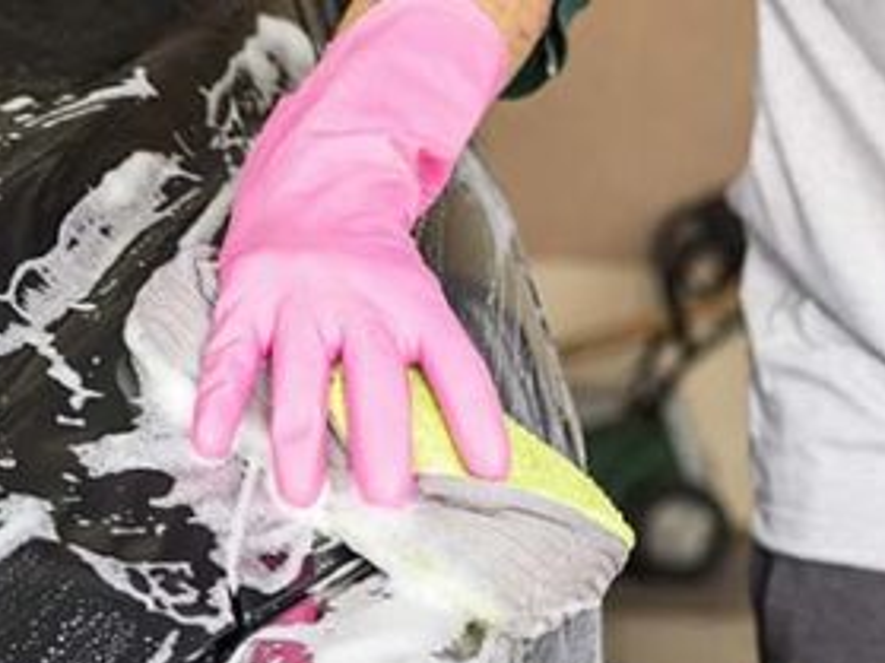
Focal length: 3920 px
<question>Along the viewing direction, how far away is the sponge with green side at x=452, y=515? Round it. Tell me briefly.</question>
<answer>Roughly 5ft from the viewpoint.</answer>
<question>The surface at x=137, y=195 and the surface at x=74, y=642: which is further from the camera? Tell me briefly.</question>
<answer>The surface at x=137, y=195 lies farther out.</answer>
<question>Range to the surface at x=379, y=597? Round it. Tell me briefly.</question>
<answer>The depth is 5ft.</answer>
<question>What distance separates the surface at x=99, y=512 from the camera? Round it. Tell me briefly.</question>
<answer>5ft, roughly.</answer>
